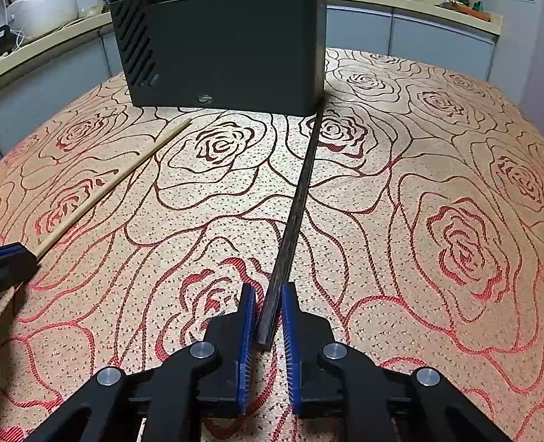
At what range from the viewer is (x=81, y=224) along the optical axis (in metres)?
0.167

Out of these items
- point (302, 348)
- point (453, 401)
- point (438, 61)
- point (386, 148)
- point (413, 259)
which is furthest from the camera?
point (438, 61)

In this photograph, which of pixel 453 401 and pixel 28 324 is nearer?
pixel 453 401

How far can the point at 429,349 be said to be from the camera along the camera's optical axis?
10.8 cm

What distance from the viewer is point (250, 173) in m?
0.197

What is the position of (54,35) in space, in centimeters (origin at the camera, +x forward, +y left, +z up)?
(49.9, 54.8, 46.8)

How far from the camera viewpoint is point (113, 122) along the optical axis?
0.272 metres

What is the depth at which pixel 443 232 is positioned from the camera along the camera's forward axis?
0.155 m

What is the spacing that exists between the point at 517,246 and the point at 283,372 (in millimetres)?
163

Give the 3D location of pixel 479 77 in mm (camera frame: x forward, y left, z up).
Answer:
(786, -737, 505)

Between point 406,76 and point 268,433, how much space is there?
42.7cm

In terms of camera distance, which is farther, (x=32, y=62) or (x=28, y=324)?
(x=32, y=62)

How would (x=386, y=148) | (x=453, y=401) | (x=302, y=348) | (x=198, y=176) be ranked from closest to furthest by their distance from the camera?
(x=453, y=401), (x=302, y=348), (x=198, y=176), (x=386, y=148)

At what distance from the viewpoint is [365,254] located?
0.482 feet

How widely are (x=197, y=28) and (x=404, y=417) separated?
0.287 metres

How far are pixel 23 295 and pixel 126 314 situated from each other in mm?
77

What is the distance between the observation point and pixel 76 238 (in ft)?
0.520

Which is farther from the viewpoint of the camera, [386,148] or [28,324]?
[386,148]

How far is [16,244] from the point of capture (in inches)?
5.28

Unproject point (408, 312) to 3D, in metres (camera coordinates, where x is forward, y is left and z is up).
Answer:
(0.122, -0.062, -0.042)

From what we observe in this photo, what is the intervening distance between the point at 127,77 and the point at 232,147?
0.174 meters

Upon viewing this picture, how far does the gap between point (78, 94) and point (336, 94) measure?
29.55 inches

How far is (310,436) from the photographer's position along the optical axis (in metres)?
0.088
